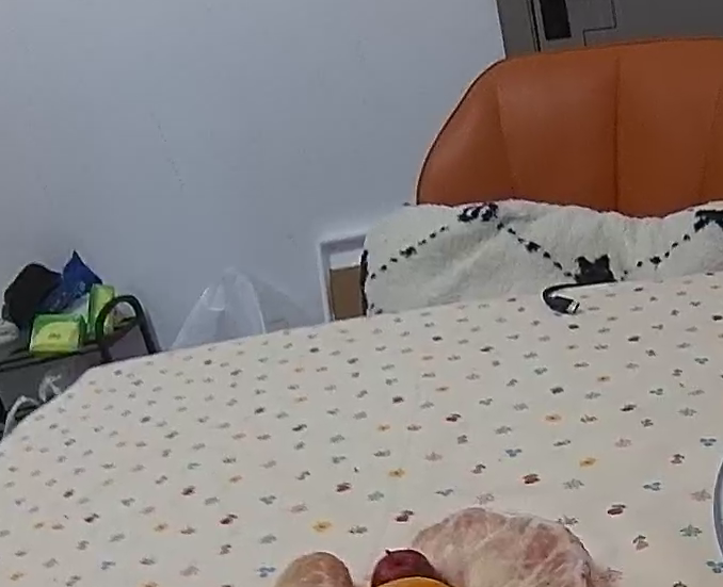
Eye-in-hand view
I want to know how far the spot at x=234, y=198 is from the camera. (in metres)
1.88 meters
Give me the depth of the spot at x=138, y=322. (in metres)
1.96 meters
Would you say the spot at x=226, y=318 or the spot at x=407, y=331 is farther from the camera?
The spot at x=226, y=318
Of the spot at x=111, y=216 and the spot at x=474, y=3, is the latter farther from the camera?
No
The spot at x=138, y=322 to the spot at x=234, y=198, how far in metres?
0.40 meters
